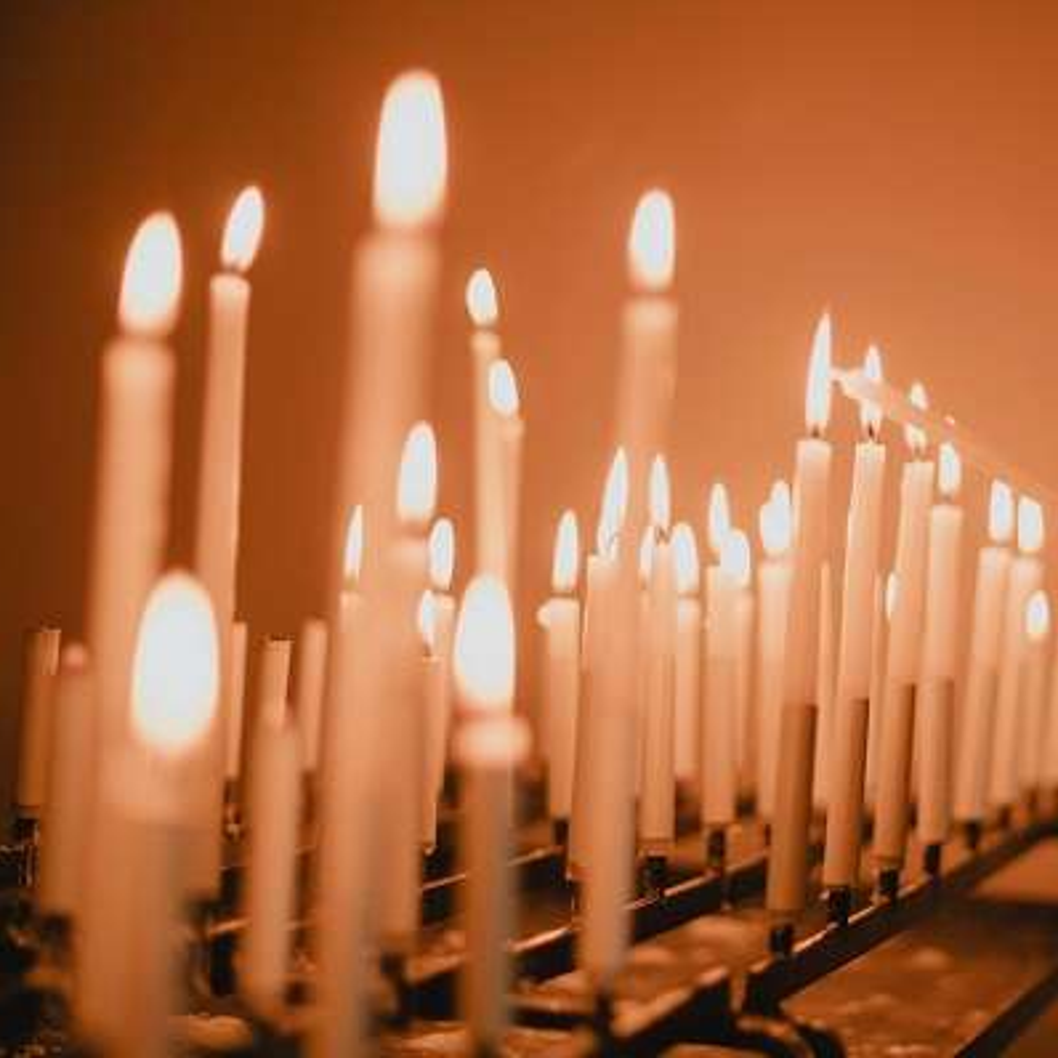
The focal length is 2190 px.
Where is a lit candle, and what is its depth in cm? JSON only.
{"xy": [801, 647], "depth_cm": 70.2}
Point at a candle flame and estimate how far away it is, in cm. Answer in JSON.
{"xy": [174, 665], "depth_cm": 47.4}
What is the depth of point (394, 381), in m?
0.481
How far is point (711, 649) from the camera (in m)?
0.861
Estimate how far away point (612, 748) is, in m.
0.561
